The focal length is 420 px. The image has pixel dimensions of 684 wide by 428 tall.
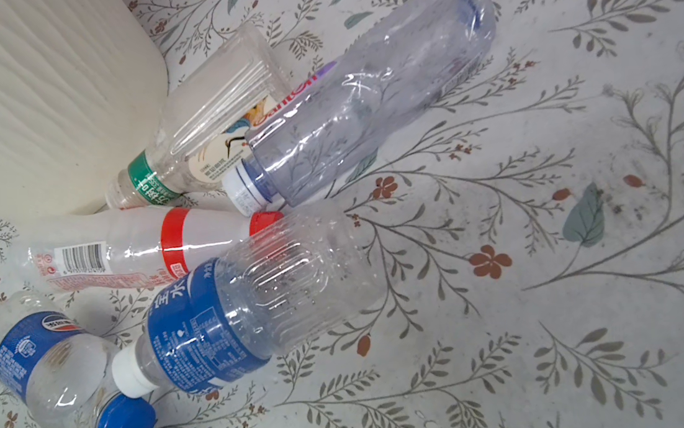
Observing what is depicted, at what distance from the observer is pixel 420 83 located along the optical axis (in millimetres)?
254

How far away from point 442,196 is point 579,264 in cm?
7.6

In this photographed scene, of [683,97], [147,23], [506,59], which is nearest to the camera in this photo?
[683,97]

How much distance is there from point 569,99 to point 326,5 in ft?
0.661

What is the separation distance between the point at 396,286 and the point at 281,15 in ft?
0.838

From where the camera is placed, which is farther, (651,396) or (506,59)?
(506,59)

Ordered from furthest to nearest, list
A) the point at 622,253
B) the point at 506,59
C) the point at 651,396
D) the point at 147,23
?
the point at 147,23, the point at 506,59, the point at 622,253, the point at 651,396

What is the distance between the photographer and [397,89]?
251mm

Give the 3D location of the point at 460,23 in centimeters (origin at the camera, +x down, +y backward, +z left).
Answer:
(-9.8, -25.3, -6.3)

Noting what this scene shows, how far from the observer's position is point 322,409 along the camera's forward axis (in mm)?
227

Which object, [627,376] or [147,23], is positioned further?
[147,23]

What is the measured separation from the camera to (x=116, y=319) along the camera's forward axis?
0.298 meters

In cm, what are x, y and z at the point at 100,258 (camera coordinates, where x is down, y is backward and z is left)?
(2.7, -25.6, 16.1)

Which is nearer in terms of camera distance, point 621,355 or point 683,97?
point 621,355

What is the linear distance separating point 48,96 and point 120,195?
0.261 feet

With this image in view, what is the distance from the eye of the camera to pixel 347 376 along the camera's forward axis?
231 mm

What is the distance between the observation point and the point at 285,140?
25.2 cm

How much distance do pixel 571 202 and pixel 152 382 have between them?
0.812 feet

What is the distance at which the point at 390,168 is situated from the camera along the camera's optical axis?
27.9 cm

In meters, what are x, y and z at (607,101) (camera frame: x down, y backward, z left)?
(-0.055, -0.254, -0.141)

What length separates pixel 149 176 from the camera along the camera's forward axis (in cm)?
29.1

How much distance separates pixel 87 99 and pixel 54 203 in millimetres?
91

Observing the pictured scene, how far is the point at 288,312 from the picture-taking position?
0.201 meters
